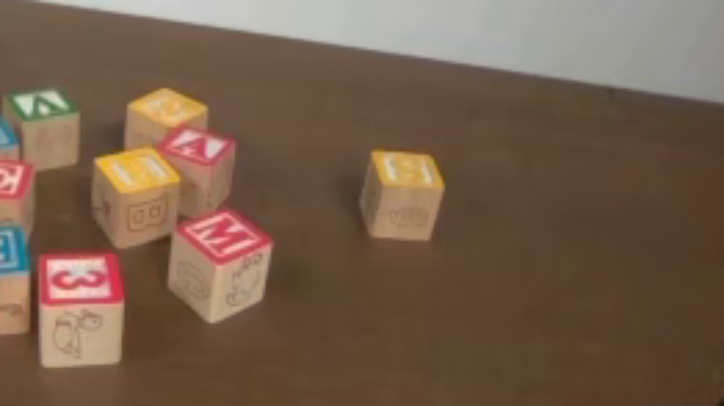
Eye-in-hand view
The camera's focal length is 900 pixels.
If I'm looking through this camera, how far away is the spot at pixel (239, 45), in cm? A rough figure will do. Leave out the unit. 60
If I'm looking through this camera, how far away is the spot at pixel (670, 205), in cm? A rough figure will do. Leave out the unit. 52
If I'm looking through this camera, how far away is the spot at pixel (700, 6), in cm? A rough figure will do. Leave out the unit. 62
